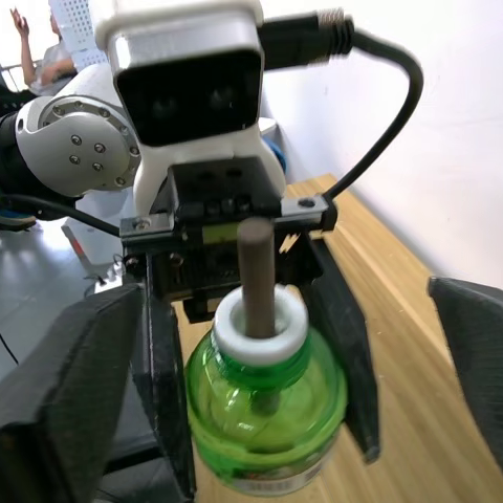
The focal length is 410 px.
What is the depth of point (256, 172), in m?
0.145
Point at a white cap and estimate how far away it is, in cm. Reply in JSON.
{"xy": [276, 350], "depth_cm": 9.1}
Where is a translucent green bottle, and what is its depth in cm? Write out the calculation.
Position in the image: (266, 398)
Edges: (188, 396), (345, 387)
Span in pixels = √((345 − 188)² + (396 − 387)²) = 157 px
Physical span ≈ 4.1 cm
Depth = focal length × physical span / span in pixels = 410 × 4.1 / 157 = 10.7 cm
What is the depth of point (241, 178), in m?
0.143
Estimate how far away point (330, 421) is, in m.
0.101
